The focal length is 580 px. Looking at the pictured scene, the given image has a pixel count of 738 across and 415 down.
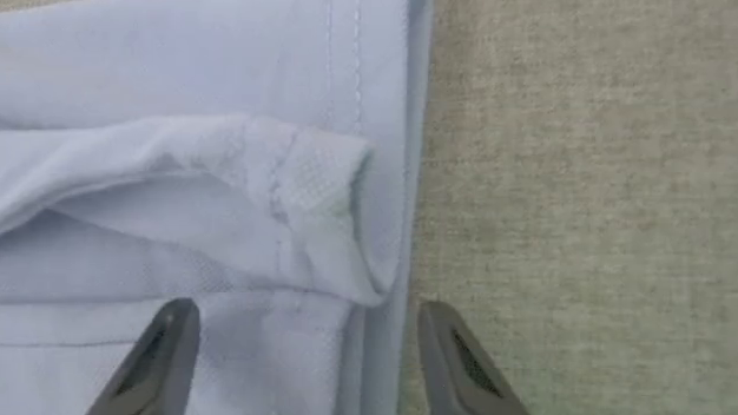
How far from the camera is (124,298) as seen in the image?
0.119 meters

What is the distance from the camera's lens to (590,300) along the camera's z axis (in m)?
0.108

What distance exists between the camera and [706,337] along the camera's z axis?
0.338 ft

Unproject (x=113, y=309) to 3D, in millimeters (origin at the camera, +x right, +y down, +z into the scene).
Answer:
(-54, 22, 118)

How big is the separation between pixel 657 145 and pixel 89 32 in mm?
127

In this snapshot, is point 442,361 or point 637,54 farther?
point 637,54

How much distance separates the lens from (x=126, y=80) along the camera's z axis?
132 mm

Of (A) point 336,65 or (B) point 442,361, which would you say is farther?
(A) point 336,65

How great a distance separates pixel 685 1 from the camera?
0.124 meters

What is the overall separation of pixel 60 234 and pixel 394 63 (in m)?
0.080

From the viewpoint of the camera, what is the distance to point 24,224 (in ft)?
0.404

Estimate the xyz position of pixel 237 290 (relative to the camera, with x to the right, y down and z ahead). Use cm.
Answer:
(-2.6, 1.6, 11.1)

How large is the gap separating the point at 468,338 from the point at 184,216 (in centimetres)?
5.6

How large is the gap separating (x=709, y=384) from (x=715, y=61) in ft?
0.200

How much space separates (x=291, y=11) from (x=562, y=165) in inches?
2.42

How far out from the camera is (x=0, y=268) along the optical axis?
0.124 m

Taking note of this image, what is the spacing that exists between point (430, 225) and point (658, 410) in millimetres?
50

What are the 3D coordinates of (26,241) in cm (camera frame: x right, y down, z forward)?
(-7.7, 0.7, 12.3)

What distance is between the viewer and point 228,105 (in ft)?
0.399

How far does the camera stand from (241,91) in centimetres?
12.1
